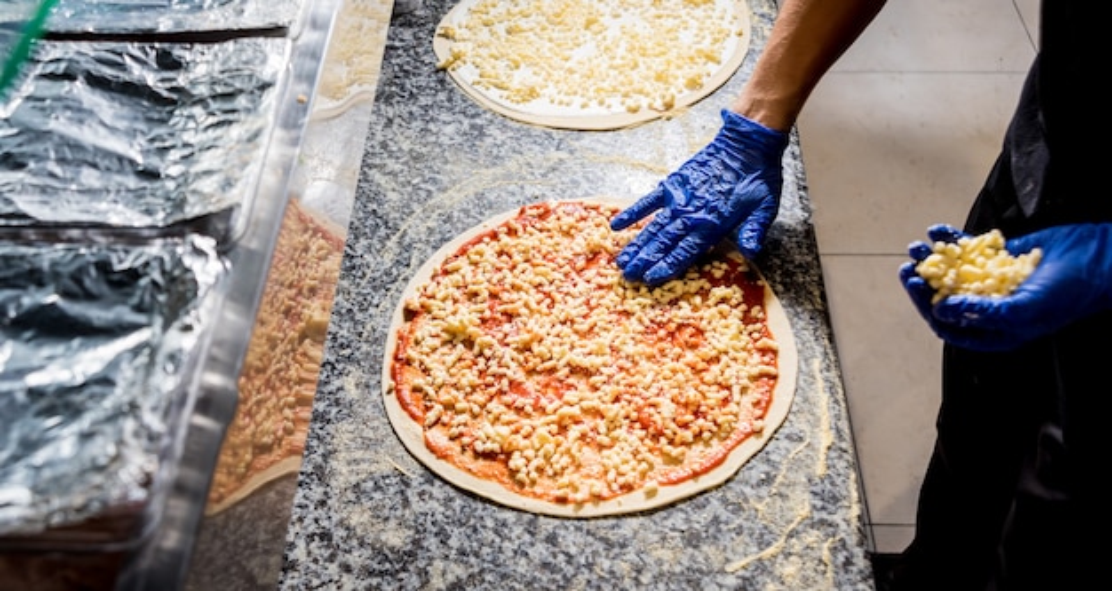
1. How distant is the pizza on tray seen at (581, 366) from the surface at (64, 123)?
Around 17.9 inches
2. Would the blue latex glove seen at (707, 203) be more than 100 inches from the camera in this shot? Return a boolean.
False
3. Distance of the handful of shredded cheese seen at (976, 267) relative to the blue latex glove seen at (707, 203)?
Around 10.8 inches
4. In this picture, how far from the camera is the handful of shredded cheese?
Around 36.2 inches
